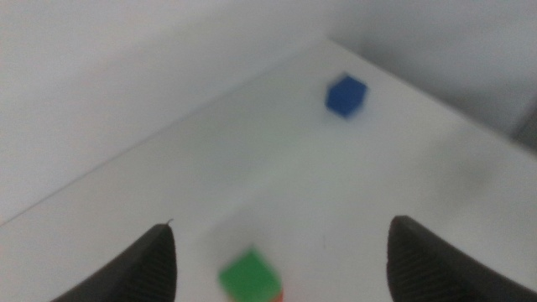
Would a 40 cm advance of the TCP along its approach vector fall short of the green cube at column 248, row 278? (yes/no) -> No.
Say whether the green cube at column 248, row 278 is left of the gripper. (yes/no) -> Yes.
